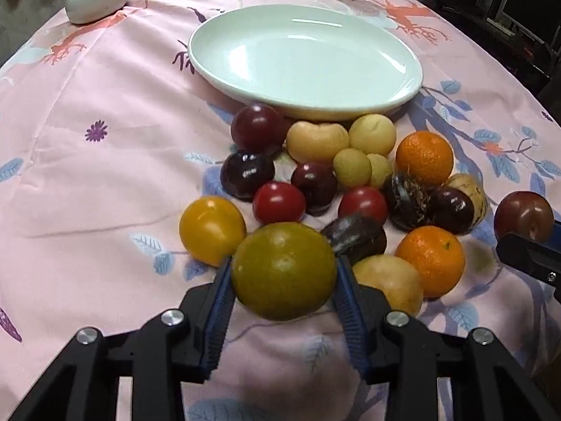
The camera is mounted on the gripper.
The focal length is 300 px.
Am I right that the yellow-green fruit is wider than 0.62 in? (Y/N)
Y.
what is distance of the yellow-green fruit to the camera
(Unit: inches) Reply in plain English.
The depth is 4 in.
